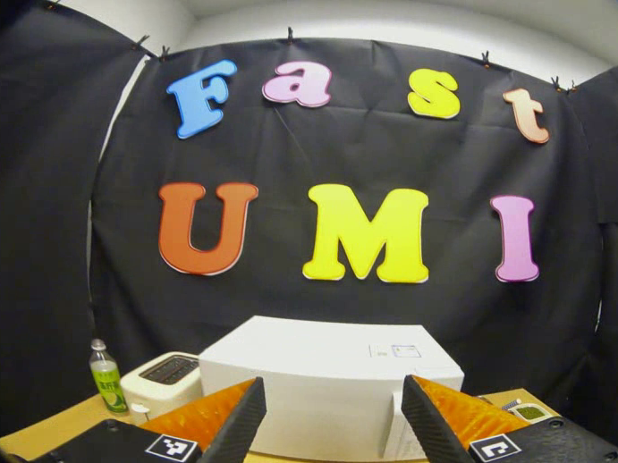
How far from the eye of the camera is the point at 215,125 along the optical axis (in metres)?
0.855

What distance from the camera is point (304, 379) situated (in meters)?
0.335

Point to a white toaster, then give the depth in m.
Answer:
[163, 382], 0.387 m

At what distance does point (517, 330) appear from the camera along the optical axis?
0.641 m

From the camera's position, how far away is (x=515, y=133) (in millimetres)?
750

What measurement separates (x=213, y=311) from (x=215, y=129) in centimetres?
64.3

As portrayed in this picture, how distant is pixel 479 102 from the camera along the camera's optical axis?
31.34 inches

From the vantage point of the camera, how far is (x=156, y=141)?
0.854 metres

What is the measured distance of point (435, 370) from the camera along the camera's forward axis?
0.328 m

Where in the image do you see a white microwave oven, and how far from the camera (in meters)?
[327,393], 0.327 meters

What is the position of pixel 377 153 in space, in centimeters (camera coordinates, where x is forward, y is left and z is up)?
(80.1, -19.8, 26.7)

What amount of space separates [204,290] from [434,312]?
0.647m

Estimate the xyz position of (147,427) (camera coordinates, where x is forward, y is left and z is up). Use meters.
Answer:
(0.075, 0.070, -0.087)

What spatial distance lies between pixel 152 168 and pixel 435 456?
3.359 ft

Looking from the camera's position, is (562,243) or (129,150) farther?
(129,150)

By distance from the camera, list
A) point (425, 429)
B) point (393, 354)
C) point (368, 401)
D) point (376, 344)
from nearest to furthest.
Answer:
point (425, 429) < point (368, 401) < point (393, 354) < point (376, 344)

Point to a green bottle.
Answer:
(107, 378)

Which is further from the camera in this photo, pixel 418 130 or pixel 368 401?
pixel 418 130

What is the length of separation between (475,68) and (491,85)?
109 mm

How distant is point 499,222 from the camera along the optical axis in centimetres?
70.0
